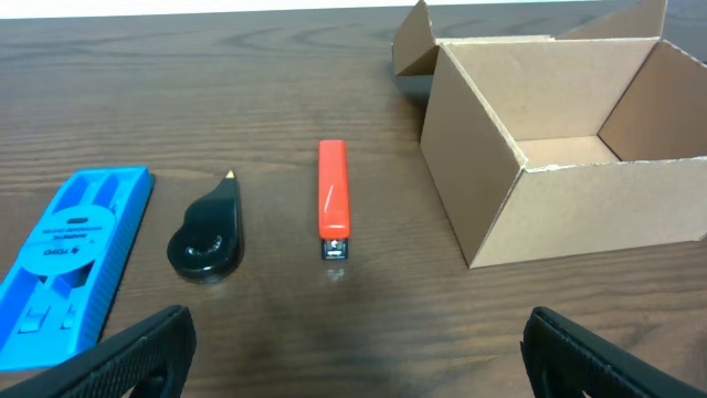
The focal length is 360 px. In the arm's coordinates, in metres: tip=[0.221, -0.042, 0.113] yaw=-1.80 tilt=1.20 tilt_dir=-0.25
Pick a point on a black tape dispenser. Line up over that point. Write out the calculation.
Black tape dispenser: at (204, 248)
Going straight down, the gripper lands: below the image
Offset right in the image ≈ -0.093 m
Offset up in the image ≈ 0.093 m
Image right, in the arm's axes = (cos(yaw), sin(yaw)) = (cos(-1.80), sin(-1.80)) = (-0.227, -0.974)
Image up, in the arm's axes = (-sin(yaw), cos(yaw)) = (0.974, -0.227)
Move = offset right × image right + offset up × image up = -0.093 × (-0.227, -0.974) + 0.093 × (0.974, -0.227) = (0.112, 0.069) m
Goal = tip + move = (0.221, -0.042) + (0.112, 0.069) = (0.333, 0.027) m
Length of the move = √(0.112² + 0.069²) = 0.132 m
Lined up before moving (within 0.02 m)? 0.132 ≥ 0.02, so no
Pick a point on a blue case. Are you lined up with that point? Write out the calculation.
Blue case: at (57, 289)
Going straight down, the gripper lands: below the image
Offset right in the image ≈ -0.171 m
Offset up in the image ≈ 0.063 m
Image right, in the arm's axes = (cos(yaw), sin(yaw)) = (cos(-1.80), sin(-1.80)) = (-0.227, -0.974)
Image up, in the arm's axes = (-sin(yaw), cos(yaw)) = (0.974, -0.227)
Move = offset right × image right + offset up × image up = -0.171 × (-0.227, -0.974) + 0.063 × (0.974, -0.227) = (0.100, 0.152) m
Goal = tip + move = (0.221, -0.042) + (0.100, 0.152) = (0.321, 0.110) m
Length of the move = √(0.100² + 0.152²) = 0.182 m
Lined up (within 0.02 m)? 0.182 ≥ 0.02, so no
